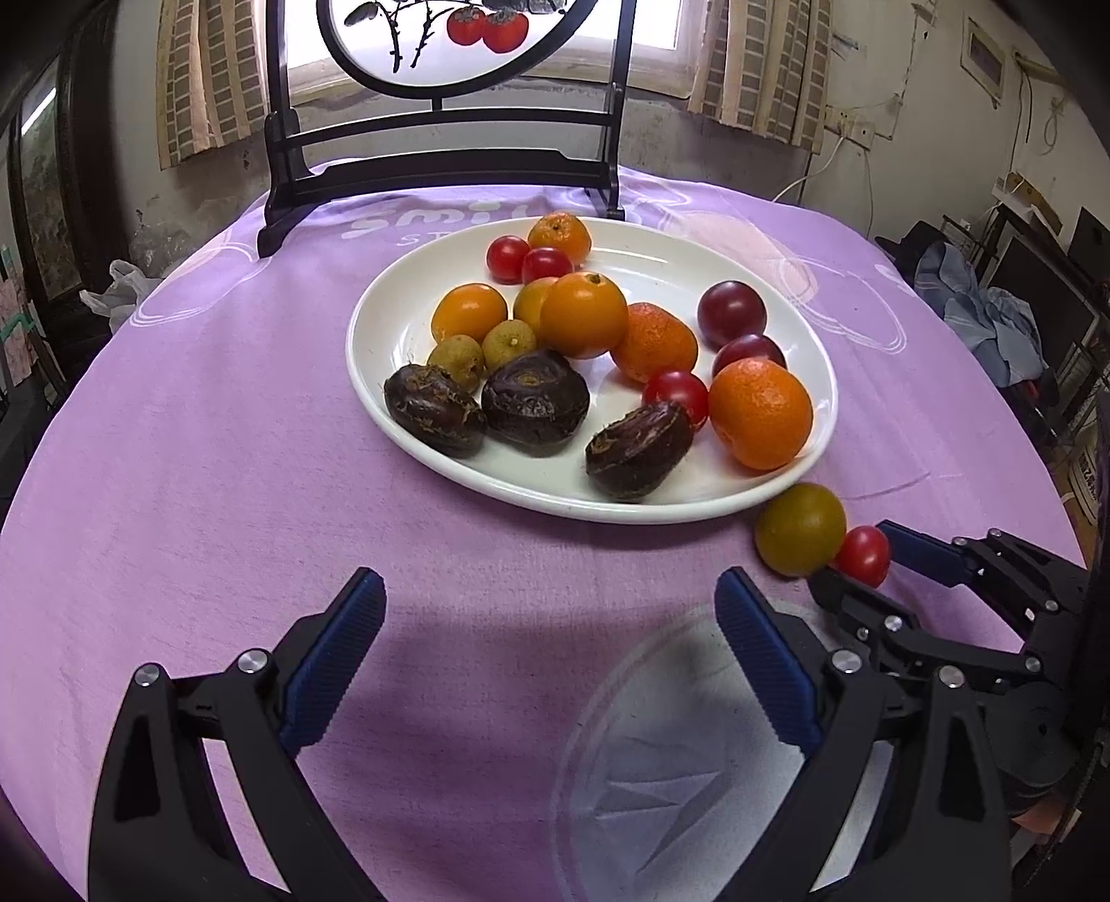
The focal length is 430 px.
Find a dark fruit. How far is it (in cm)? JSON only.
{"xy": [633, 452], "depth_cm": 13.7}
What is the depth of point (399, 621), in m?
0.134
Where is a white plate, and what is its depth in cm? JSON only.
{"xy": [657, 267], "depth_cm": 27.9}
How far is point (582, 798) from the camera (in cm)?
10.1
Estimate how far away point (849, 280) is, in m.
0.338
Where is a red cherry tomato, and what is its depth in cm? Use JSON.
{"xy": [865, 552], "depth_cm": 13.7}
